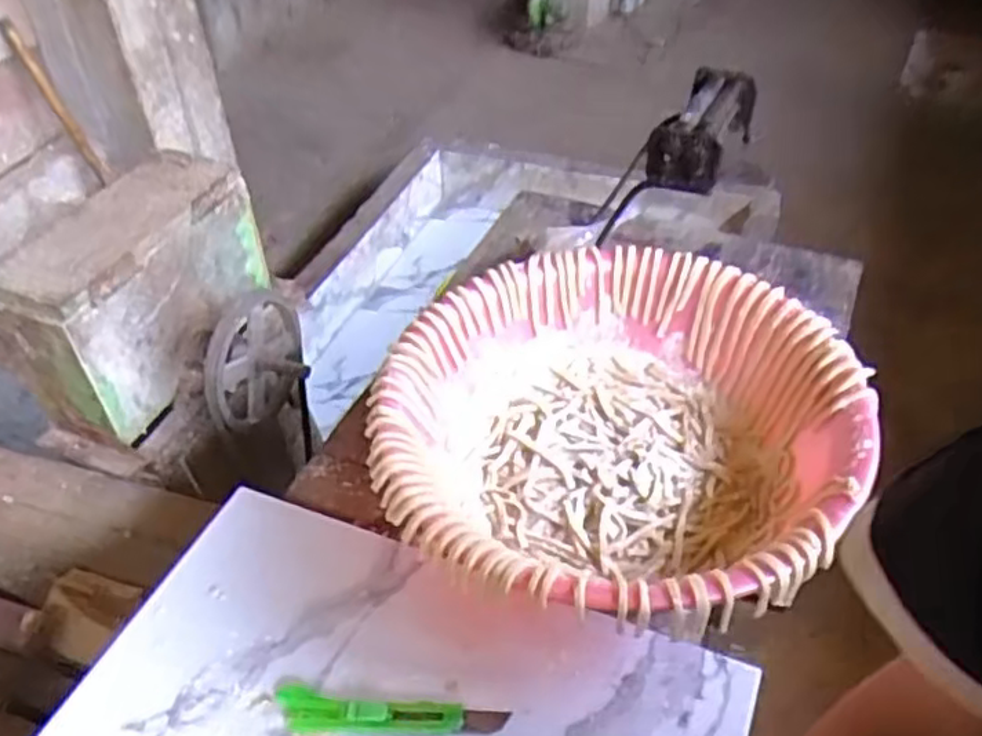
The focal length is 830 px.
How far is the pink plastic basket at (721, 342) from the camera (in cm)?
75.7
